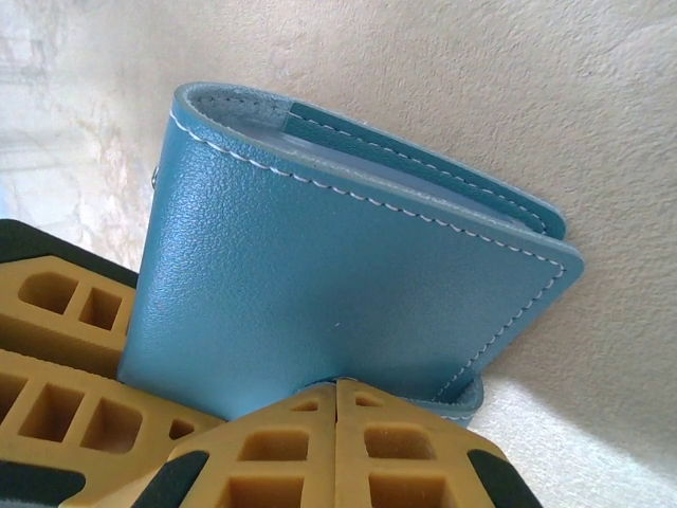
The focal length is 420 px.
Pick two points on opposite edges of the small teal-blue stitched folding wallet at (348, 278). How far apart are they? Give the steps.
True size ≈ 7.2 cm
Opposite edges: (148, 233), (531, 320)
Size in pixels = √((531 - 148)² + (320 - 233)²) = 393 px
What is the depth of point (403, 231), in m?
0.07
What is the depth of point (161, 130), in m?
0.18
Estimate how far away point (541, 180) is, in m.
0.08
